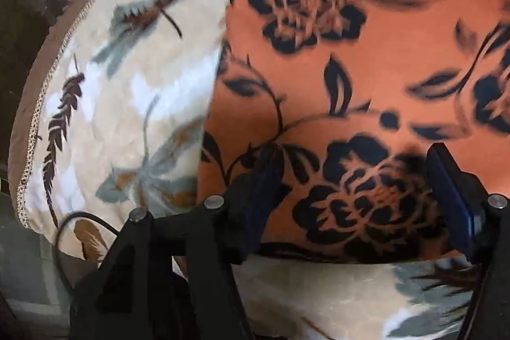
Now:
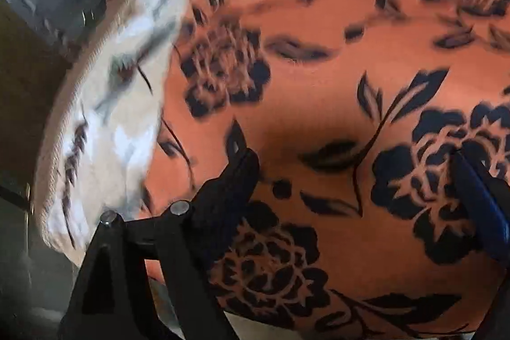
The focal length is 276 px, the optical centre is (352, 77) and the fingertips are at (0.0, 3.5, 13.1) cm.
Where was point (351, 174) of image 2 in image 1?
[454, 100]
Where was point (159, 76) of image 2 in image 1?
[207, 17]
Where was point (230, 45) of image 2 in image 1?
out of view
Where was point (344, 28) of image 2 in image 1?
out of view
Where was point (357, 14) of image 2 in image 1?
out of view
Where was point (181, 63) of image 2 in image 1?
[250, 2]
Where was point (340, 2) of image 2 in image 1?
out of view
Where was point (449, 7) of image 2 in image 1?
out of view
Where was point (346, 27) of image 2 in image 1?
out of view
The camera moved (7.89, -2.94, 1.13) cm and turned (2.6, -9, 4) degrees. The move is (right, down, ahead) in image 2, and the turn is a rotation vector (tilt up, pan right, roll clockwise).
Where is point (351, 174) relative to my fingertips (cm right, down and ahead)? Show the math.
In image 1: (454, 100)
Lens distortion: small
With the camera's turn undone = (454, 100) rotated by (-2.6, 9, -4) degrees = (509, 106)
Disparity in x = 509 − 351 = 158 px
Pixels from centre = 509 − 352 = 157 px
Depth = (focal length × move right − pixels from centre × move ahead) / disparity = (276 × 7.89 − 157 × 1.13) / 158 = (2177.64 − 177.41) / 158 = 2000.23 / 158 = 12.7 cm
Right of the camera ≈ -0.1 cm
Down from the camera ≈ 4.7 cm
Offset = (right, down, depth) − fingertips = (-0.1, 4.7, 12.7) − (0.0, 3.5, 13.1) = (-0.1, 1.2, -0.4) cm
Between the fingers? maybe
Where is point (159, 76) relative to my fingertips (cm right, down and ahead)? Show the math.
In image 1: (207, 17)
Lens distortion: too large to triangulate
Depth ≈ 22.0 cm
Right of the camera ≈ -18.8 cm
Down from the camera ≈ -0.1 cm
Offset = (right, down, depth) − fingertips = (-18.8, -0.1, 22.0) − (0.0, 3.5, 13.1) = (-18.8, -3.6, 8.9) cm
Between the fingers? no
